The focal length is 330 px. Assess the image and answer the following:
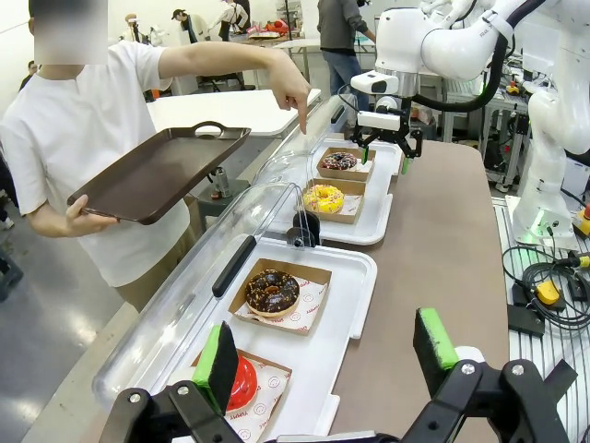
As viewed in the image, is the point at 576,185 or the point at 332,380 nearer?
the point at 332,380

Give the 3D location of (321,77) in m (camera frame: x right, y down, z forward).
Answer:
(0.272, -1.505, 3.143)

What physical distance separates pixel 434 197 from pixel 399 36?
405 millimetres

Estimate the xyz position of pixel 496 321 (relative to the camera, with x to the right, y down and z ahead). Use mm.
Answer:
(346, 163, 485)

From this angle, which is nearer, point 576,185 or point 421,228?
point 421,228

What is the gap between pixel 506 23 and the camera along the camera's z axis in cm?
39.3

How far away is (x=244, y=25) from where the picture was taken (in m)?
3.195

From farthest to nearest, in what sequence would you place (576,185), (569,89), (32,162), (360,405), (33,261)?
1. (33,261)
2. (576,185)
3. (569,89)
4. (32,162)
5. (360,405)

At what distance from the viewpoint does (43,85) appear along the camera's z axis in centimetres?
44.5

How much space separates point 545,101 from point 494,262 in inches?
18.47

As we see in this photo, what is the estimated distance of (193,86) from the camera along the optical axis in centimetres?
374.6

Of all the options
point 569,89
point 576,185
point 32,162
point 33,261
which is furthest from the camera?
point 33,261

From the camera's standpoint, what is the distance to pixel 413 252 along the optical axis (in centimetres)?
63.5

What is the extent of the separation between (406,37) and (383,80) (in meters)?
0.093

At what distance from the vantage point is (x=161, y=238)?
75.9 centimetres

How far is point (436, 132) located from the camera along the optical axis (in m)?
2.576

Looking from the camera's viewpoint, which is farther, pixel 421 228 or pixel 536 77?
pixel 536 77

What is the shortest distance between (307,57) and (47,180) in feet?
10.068

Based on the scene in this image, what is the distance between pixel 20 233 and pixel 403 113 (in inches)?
134.37

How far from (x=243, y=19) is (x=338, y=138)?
298.3 cm

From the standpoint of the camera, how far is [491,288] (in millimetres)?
541

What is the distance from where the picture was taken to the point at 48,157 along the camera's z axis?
0.487m

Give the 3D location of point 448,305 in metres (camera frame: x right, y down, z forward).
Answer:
(0.267, 0.136, 0.528)
